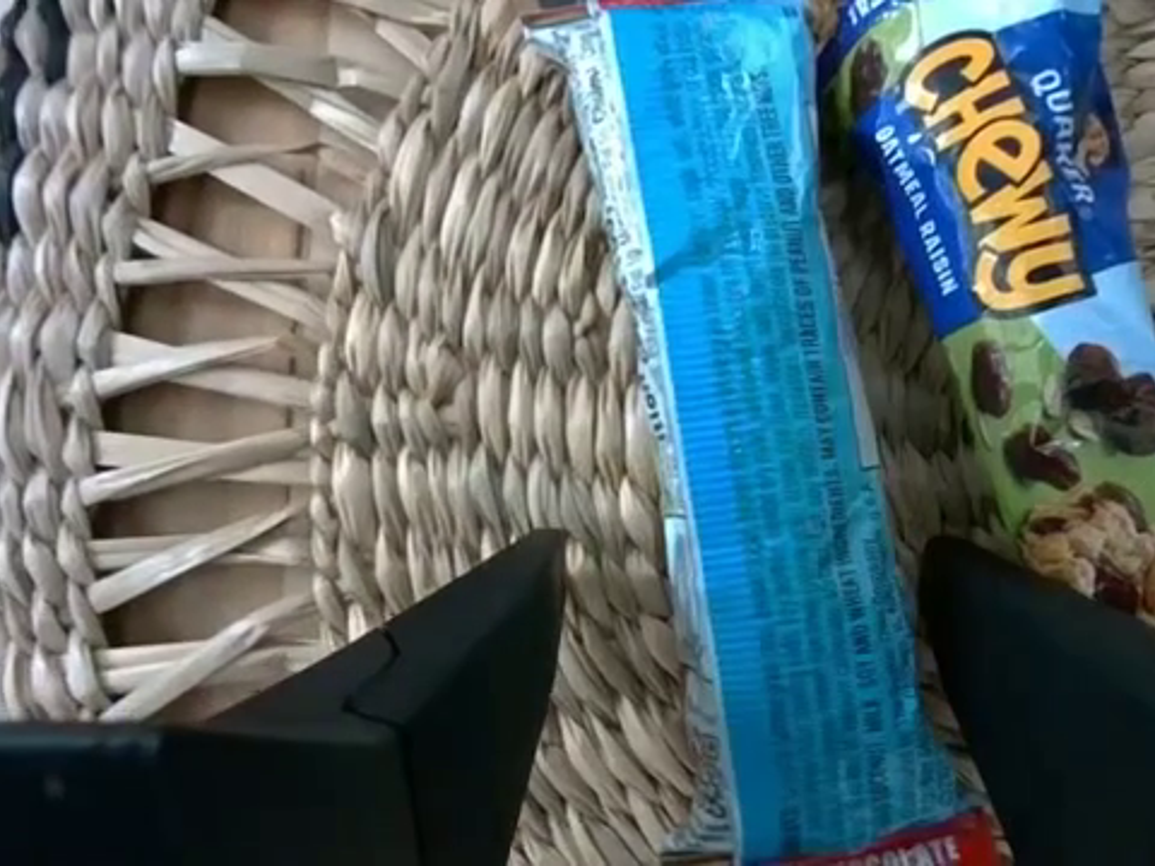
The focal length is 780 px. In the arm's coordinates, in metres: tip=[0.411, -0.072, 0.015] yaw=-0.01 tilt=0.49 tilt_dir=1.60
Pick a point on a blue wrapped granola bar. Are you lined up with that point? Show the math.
Blue wrapped granola bar: at (744, 458)
Going straight down, the gripper lands at: (762, 575)
Gap right in the picture: about -0.003 m
Gap up in the picture: about 0.014 m
Picture right, in the arm's axes = (cos(yaw), sin(yaw)) = (cos(-0.01), sin(-0.01)) = (1.000, -0.010)
Picture up, in the arm's axes = (-sin(yaw), cos(yaw)) = (0.010, 1.000)
Move = gap right * picture right + gap up * picture up = -0.003 * (1.000, -0.010) + 0.014 * (0.010, 1.000) = (-0.003, 0.014) m
New position = tip + move = (0.411, -0.072) + (-0.003, 0.014) = (0.408, -0.058) m
Distance to move = sqrt((-0.003)^2 + 0.014^2) = 0.014 m
Lined up (within 0.02 m)? 0.014 < 0.02, so yes
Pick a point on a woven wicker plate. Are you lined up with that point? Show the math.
Woven wicker plate: at (431, 316)
Going straight down, the gripper lands at: (762, 575)
Gap right in the picture: about -0.052 m
Gap up in the picture: about 0.040 m
Picture right, in the arm's axes = (cos(yaw), sin(yaw)) = (cos(-0.01), sin(-0.01)) = (1.000, -0.010)
Picture up, in the arm's axes = (-sin(yaw), cos(yaw)) = (0.010, 1.000)
Move = gap right * picture right + gap up * picture up = -0.052 * (1.000, -0.010) + 0.040 * (0.010, 1.000) = (-0.052, 0.041) m
New position = tip + move = (0.411, -0.072) + (-0.052, 0.041) = (0.359, -0.031) m
Distance to move = sqrt((-0.052)^2 + 0.041^2) = 0.066 m
Lined up (within 0.02 m)? 0.066 >= 0.02, so no
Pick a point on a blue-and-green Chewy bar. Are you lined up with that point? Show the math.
Blue-and-green Chewy bar: at (1033, 316)
Going straight down, the gripper lands at: (762, 575)
Gap right in the picture: about 0.031 m
Gap up in the picture: about 0.030 m
Picture right, in the arm's axes = (cos(yaw), sin(yaw)) = (cos(-0.01), sin(-0.01)) = (1.000, -0.010)
Picture up, in the arm's axes = (-sin(yaw), cos(yaw)) = (0.010, 1.000)
Move = gap right * picture right + gap up * picture up = 0.031 * (1.000, -0.010) + 0.030 * (0.010, 1.000) = (0.031, 0.030) m
New position = tip + move = (0.411, -0.072) + (0.031, 0.030) = (0.442, -0.042) m
Distance to move = sqrt(0.031^2 + 0.030^2) = 0.043 m
Lined up (within 0.02 m)? 0.043 >= 0.02, so no
